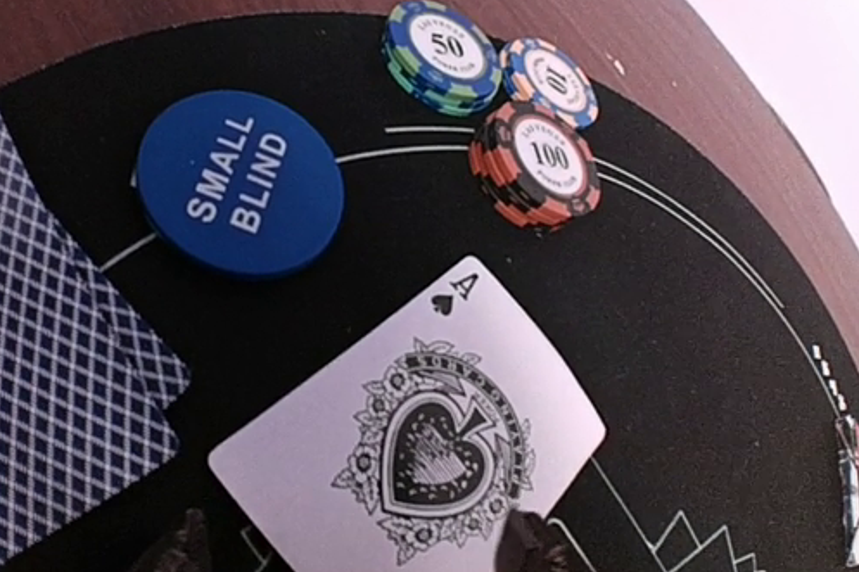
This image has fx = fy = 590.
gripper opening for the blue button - 4.9 centimetres.
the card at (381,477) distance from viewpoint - 11.3 centimetres.
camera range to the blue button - 12.9 centimetres.
